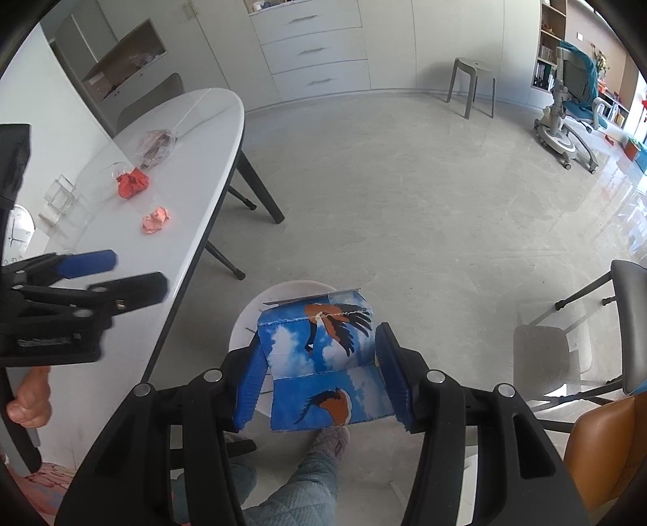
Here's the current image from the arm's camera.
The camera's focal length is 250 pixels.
[INFO] the spot at pixel column 191, row 320 camera range (centimetres): 105.5
[INFO] measured depth of the spot at pixel column 199, row 389 (centimetres): 6.8
[INFO] the spot at pixel column 141, row 257 z-depth (centimetres): 26.6
[INFO] distance camera to the spot at pixel column 269, row 324 (centimetres): 10.1
